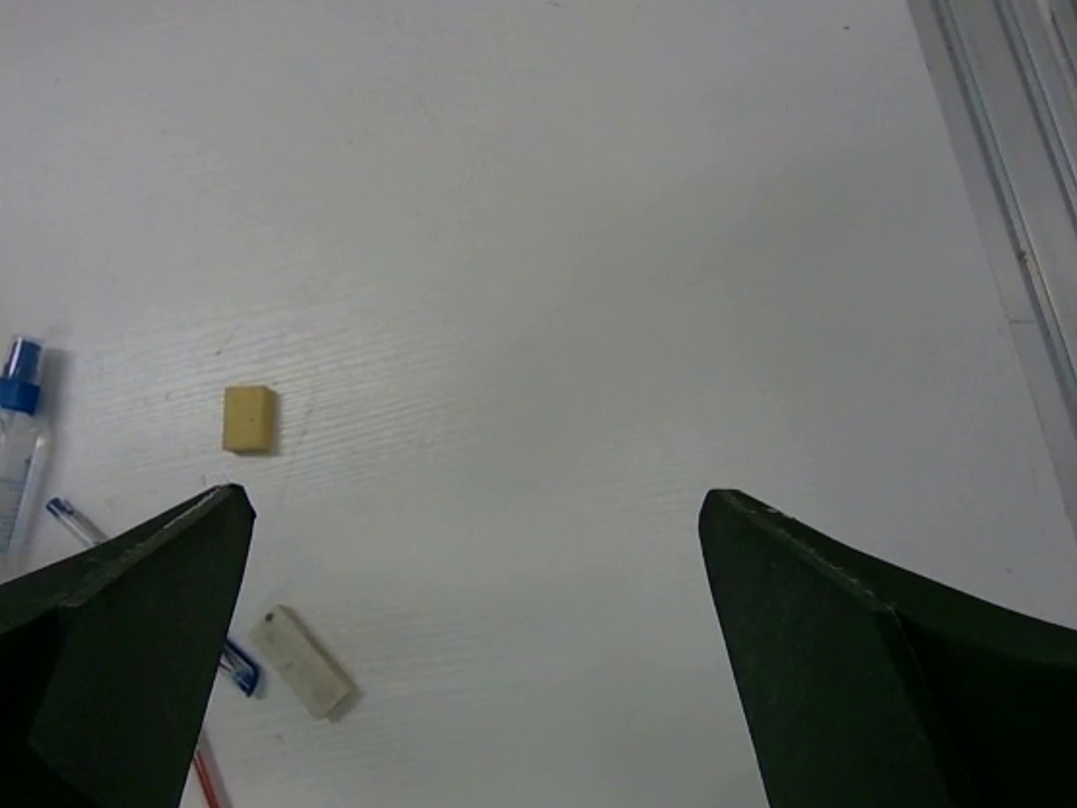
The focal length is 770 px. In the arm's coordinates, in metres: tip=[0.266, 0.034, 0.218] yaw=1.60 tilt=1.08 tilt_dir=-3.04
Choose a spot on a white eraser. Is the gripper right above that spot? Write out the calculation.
White eraser: at (286, 641)
Where the gripper would land: (542, 541)
Gap right in the image ≈ -0.119 m
Gap up in the image ≈ -0.046 m
Image right, in the arm's axes = (cos(yaw), sin(yaw)) = (cos(1.60), sin(1.60)) = (-0.029, 1.000)
Image up, in the arm's axes = (-sin(yaw), cos(yaw)) = (-1.000, -0.029)
Move = gap right · image right + gap up · image up = -0.119 · (-0.029, 1.000) + (-0.046) · (-1.000, -0.029) = (0.049, -0.118) m
New position = tip + move = (0.266, 0.034) + (0.049, -0.118) = (0.315, -0.084) m
Length of the move = √(0.049² + (-0.118)²) = 0.128 m
Lined up (within 0.02 m)? 0.128 ≥ 0.02, so no
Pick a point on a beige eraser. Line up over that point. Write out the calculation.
Beige eraser: at (251, 408)
Where the gripper would land: (542, 541)
Gap right in the image ≈ -0.143 m
Gap up in the image ≈ 0.066 m
Image right, in the arm's axes = (cos(yaw), sin(yaw)) = (cos(1.60), sin(1.60)) = (-0.029, 1.000)
Image up, in the arm's axes = (-sin(yaw), cos(yaw)) = (-1.000, -0.029)
Move = gap right · image right + gap up · image up = -0.143 · (-0.029, 1.000) + 0.066 · (-1.000, -0.029) = (-0.062, -0.145) m
New position = tip + move = (0.266, 0.034) + (-0.062, -0.145) = (0.204, -0.111) m
Length of the move = √((-0.062)² + (-0.145)²) = 0.158 m
Lined up to begin with (within 0.02 m)? 0.158 ≥ 0.02, so no
